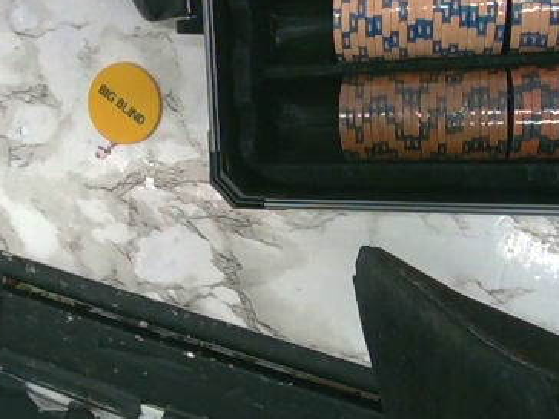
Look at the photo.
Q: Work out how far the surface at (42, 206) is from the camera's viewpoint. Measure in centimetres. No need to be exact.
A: 38
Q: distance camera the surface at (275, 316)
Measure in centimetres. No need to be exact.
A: 35
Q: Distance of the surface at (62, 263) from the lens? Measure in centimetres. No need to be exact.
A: 38
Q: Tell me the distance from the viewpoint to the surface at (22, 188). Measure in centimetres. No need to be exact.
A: 38
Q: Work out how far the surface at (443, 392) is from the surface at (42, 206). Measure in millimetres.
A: 332
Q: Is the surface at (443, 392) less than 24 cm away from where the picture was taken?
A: yes
